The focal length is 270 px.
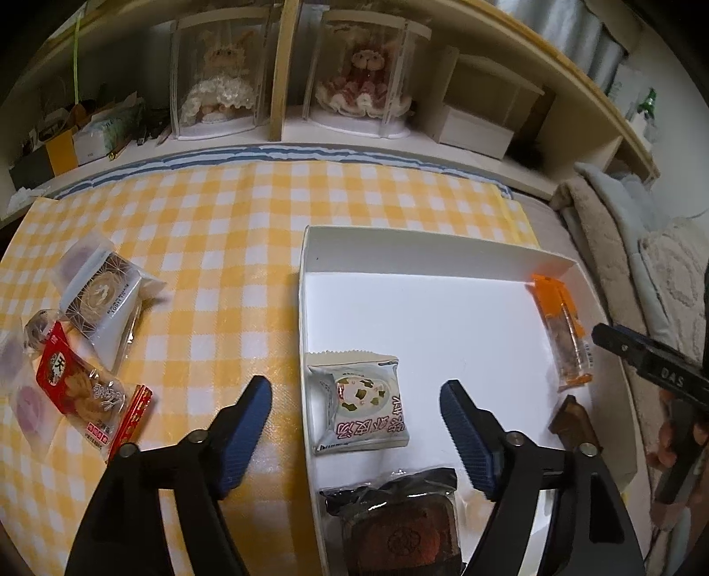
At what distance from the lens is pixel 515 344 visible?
8.02 inches

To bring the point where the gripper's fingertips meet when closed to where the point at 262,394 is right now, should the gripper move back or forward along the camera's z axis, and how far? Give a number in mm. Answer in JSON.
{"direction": "back", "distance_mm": 33}

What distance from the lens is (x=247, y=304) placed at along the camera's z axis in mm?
175

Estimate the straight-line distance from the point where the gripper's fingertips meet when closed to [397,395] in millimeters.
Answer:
45

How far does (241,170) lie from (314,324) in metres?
0.17

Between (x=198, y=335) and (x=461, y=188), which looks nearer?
(x=198, y=335)

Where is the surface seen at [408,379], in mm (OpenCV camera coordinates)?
(35, 44, 173)

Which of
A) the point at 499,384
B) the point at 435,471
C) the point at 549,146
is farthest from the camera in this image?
the point at 549,146

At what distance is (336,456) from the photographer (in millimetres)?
141

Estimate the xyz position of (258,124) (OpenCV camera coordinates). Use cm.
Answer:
(-12.5, -24.8, 30.3)

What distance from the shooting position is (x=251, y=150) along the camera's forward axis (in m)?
0.26

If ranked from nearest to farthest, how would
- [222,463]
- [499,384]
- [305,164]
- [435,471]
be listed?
[222,463]
[435,471]
[499,384]
[305,164]

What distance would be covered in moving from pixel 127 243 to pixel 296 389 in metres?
0.18

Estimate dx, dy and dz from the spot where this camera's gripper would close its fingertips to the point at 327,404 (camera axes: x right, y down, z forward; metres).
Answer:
(-0.014, 0.019, 0.025)

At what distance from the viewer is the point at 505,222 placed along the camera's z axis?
278 mm

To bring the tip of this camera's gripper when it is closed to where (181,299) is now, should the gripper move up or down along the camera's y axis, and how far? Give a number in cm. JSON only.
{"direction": "up", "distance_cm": 4.2}

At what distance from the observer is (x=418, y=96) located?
0.40 m

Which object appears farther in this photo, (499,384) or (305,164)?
(305,164)

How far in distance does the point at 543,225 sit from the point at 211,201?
452 mm

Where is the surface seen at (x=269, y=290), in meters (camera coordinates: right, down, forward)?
(-0.055, -0.013, 0.183)

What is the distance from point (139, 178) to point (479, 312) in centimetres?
35.4

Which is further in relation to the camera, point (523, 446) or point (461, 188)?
point (461, 188)

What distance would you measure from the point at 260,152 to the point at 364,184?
0.12 m

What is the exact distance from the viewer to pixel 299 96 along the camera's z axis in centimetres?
33.9

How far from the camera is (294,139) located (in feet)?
0.94

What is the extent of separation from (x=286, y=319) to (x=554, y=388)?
0.22m

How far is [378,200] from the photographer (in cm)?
24.4
